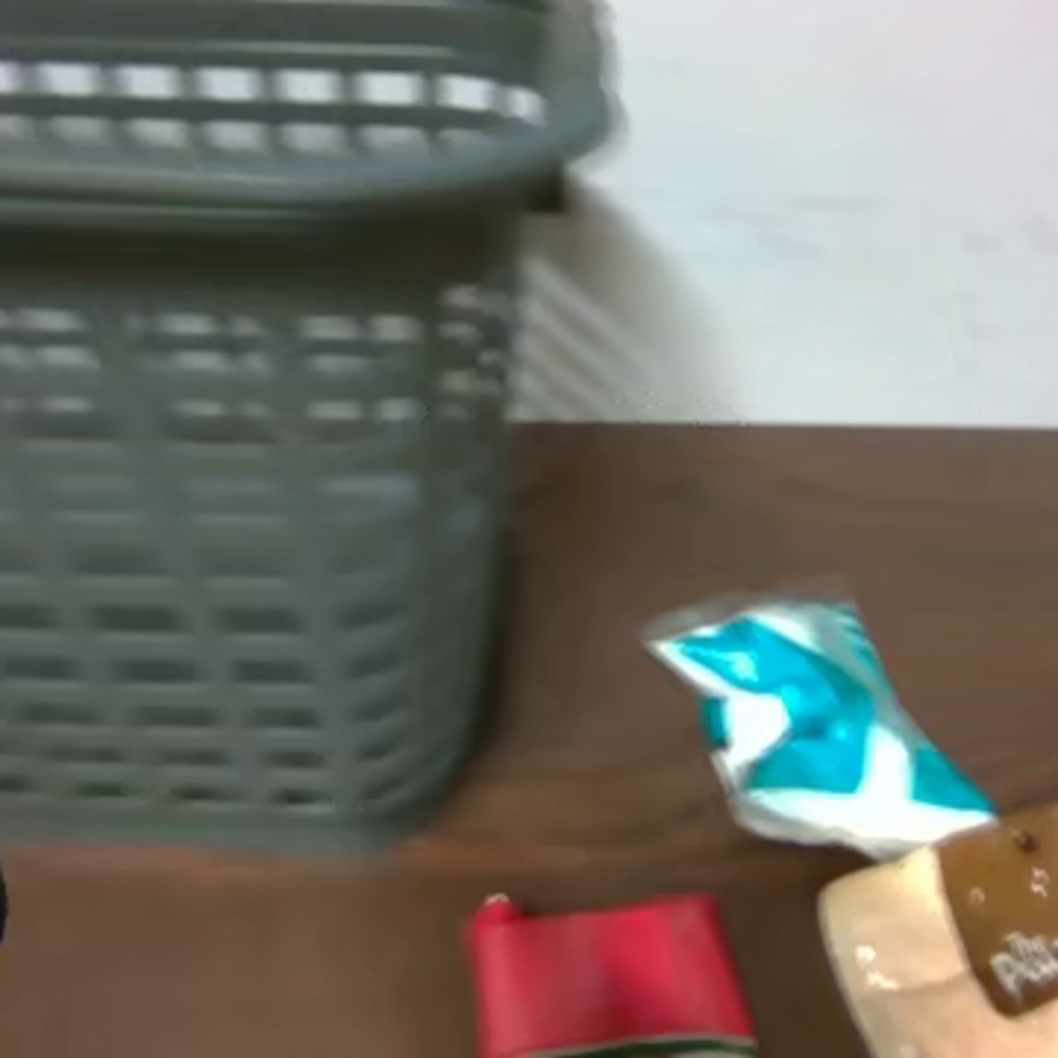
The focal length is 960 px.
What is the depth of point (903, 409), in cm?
64.4
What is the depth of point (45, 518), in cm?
24.7
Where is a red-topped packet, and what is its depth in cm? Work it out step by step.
Position in the image: (606, 983)
Edge pixels: (477, 977), (736, 977)
Span in the image = 736 - 477 = 259 px
Real span ≈ 8.5 cm
Distance from the camera = focal length · real span / span in the image = 960 · 8.5 / 259 = 31.5 cm
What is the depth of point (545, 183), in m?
0.20
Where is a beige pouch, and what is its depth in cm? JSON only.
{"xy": [927, 1015], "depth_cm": 32.0}
